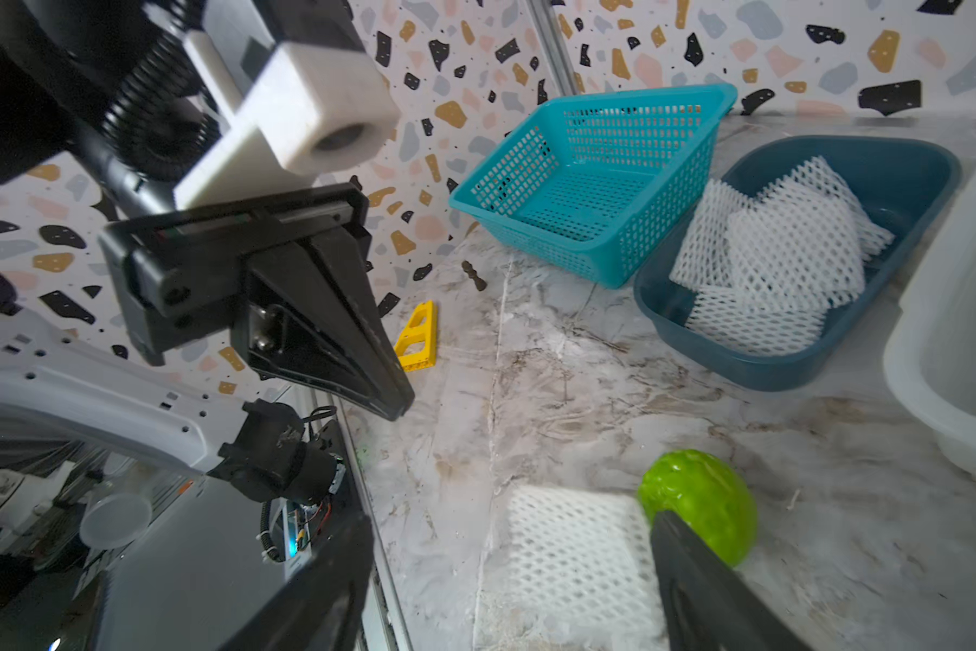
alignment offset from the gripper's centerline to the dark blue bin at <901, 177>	0.334 metres to the right and 0.052 metres up
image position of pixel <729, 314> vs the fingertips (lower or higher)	higher
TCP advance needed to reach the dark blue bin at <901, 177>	0.275 metres
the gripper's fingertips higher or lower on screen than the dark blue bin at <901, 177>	lower
